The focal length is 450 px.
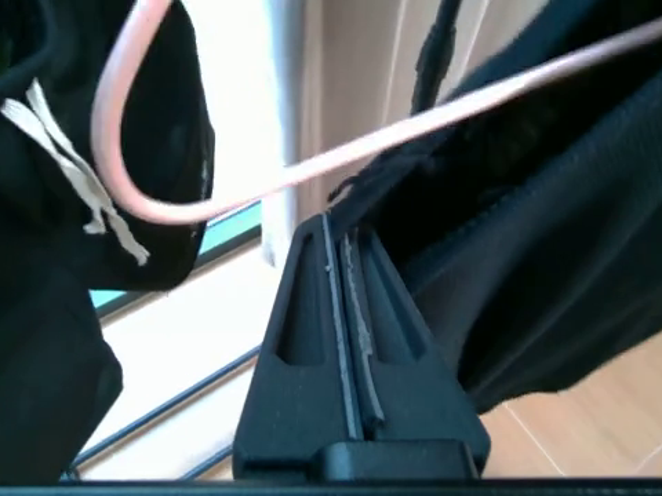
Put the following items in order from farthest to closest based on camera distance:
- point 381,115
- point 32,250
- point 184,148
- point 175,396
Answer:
point 175,396
point 381,115
point 184,148
point 32,250

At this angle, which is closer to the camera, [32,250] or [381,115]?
[32,250]

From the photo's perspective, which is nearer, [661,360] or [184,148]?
[184,148]

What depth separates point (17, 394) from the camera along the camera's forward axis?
32.3cm

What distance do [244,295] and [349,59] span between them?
726 mm

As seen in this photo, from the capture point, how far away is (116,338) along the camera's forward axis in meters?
1.13

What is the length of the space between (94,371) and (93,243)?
0.17 metres

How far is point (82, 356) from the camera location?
40.5 centimetres

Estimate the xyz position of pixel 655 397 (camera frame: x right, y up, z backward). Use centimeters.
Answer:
(75.9, -35.2, -109.8)

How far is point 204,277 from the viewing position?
1.23 m

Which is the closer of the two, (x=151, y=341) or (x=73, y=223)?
(x=73, y=223)

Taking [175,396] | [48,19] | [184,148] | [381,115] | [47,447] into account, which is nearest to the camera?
[48,19]

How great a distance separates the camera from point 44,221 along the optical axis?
269 millimetres

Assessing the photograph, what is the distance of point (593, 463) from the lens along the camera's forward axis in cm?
101.9

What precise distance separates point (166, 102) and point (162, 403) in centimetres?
84.0

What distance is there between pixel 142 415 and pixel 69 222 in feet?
2.92

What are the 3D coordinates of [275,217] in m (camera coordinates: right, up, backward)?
(-0.118, 0.064, -0.922)

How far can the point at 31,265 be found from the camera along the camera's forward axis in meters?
0.28

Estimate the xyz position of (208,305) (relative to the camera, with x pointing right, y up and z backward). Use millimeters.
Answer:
(-331, -154, -1186)

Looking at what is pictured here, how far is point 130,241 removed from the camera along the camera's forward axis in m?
0.34

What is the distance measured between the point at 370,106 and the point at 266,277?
63.0cm

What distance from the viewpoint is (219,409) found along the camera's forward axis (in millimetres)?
1044

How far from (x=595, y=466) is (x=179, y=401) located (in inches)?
37.30
